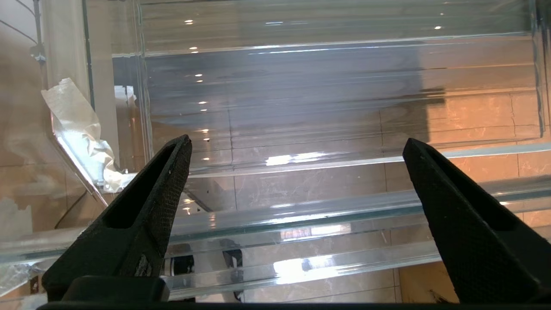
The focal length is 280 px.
the spot at (378,34) z-depth: 31 cm.
true distance the spot at (72,109) to the spot at (217,62): 17 cm.
distance camera to the spot at (210,66): 30 cm.
the spot at (72,109) depth (from camera): 16 cm.
the spot at (217,62) distance to camera: 30 cm.
distance the spot at (325,37) to the spot at (378,34): 6 cm.
lens-to-spot at (256,68) distance: 30 cm.
